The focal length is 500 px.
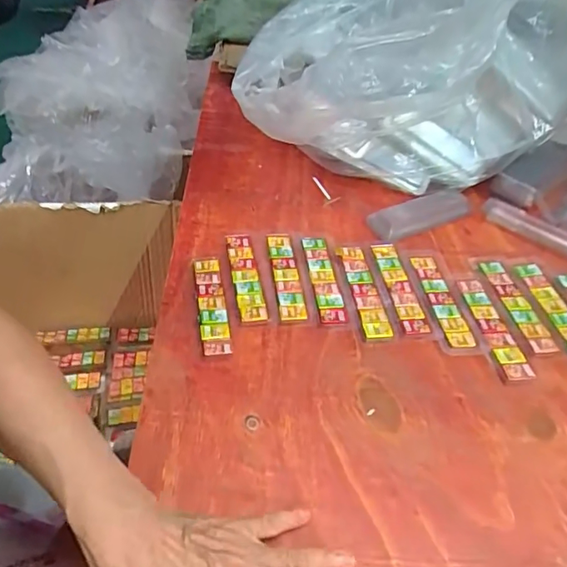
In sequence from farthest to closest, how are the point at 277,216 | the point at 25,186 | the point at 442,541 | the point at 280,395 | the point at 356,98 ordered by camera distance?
the point at 25,186
the point at 277,216
the point at 356,98
the point at 280,395
the point at 442,541

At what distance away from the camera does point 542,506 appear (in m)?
0.38

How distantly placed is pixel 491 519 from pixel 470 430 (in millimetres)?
67

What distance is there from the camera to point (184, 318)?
0.47 m

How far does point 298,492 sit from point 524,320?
0.28 m

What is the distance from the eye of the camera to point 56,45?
5.244 ft

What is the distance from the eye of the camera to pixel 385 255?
1.798ft

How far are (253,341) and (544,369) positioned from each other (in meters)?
0.26

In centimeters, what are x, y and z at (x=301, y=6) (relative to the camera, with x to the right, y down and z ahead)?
(2.2, -33.3, 57.3)

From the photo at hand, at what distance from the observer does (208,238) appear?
1.811 ft

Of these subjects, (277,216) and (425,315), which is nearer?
(425,315)

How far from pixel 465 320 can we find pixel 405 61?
0.843ft

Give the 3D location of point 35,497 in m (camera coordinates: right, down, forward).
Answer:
(-0.228, 0.195, 0.463)

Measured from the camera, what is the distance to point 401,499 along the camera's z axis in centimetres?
37.8

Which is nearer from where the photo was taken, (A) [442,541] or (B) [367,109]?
(A) [442,541]

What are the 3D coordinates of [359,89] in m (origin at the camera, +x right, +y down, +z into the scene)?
(0.071, -0.184, 0.461)

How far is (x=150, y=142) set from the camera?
1.01 meters

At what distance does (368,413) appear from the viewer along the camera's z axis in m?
0.42

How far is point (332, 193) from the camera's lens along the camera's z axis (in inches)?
25.20

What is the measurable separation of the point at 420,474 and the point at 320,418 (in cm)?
8.3

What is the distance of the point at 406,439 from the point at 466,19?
39.5cm

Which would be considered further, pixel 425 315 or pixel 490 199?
pixel 490 199

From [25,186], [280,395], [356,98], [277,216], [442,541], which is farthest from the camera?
[25,186]
